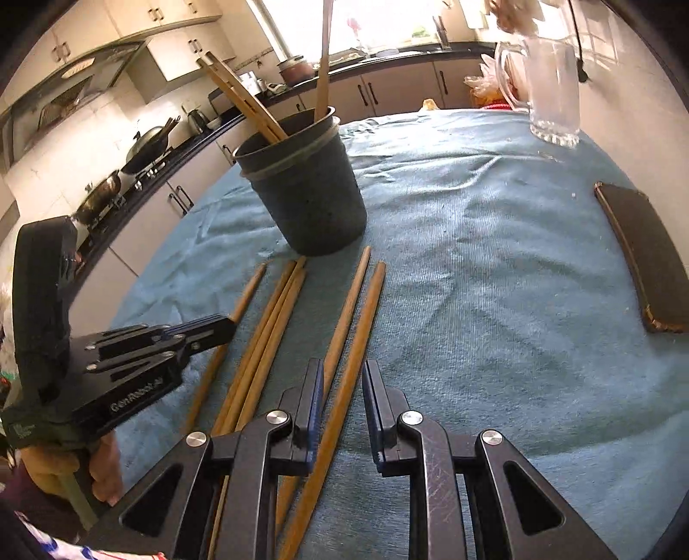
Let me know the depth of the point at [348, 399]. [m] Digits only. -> 0.136
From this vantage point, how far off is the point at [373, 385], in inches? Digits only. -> 4.0
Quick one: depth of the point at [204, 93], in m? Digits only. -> 1.415
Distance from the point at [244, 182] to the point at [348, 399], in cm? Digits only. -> 41.5
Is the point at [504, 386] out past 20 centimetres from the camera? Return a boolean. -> False
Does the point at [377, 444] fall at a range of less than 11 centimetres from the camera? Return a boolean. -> True
